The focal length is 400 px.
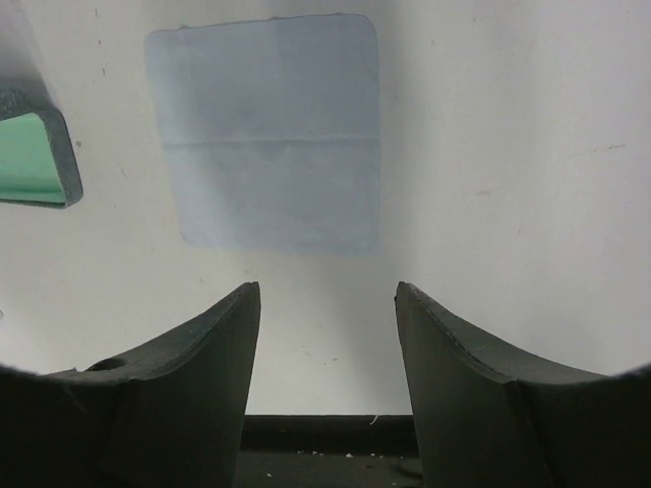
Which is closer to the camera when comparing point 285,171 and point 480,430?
point 480,430

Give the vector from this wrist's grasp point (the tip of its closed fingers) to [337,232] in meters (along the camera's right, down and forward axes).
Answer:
(0.006, -0.026, 0.101)

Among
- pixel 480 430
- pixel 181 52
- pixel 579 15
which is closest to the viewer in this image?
pixel 480 430

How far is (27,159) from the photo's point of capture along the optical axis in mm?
285

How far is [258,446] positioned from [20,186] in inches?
11.37

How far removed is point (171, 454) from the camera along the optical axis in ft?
0.231

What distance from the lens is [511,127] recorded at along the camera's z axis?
20.2 centimetres

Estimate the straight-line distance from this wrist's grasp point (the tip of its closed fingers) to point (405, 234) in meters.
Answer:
0.105

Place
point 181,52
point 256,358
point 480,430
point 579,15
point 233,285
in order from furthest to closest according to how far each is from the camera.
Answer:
point 256,358 > point 233,285 > point 181,52 > point 579,15 > point 480,430

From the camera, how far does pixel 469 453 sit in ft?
0.242

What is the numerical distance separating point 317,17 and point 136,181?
162mm

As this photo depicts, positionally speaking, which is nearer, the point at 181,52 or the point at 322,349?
the point at 181,52

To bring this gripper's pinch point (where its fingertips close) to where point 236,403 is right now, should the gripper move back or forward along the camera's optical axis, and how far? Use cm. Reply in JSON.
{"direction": "back", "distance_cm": 3.6}

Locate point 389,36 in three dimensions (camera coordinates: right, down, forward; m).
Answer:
(0.030, -0.106, 0.198)

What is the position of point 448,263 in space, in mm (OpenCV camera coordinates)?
(72, 10, 241)

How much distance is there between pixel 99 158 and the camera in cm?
27.2

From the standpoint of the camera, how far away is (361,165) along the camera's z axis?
0.229 metres

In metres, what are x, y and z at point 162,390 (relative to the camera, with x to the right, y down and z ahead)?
(-0.028, 0.024, 0.065)

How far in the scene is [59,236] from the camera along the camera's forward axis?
0.312m

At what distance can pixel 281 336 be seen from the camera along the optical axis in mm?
298

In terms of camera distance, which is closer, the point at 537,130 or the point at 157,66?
the point at 537,130

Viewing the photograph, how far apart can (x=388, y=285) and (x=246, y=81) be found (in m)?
0.150

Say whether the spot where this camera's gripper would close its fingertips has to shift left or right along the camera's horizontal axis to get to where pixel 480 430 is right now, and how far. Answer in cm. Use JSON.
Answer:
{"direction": "right", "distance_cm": 2.7}

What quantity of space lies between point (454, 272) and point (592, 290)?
0.077 m

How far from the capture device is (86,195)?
288mm

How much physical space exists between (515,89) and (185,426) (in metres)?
0.202

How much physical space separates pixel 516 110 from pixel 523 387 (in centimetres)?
18.3
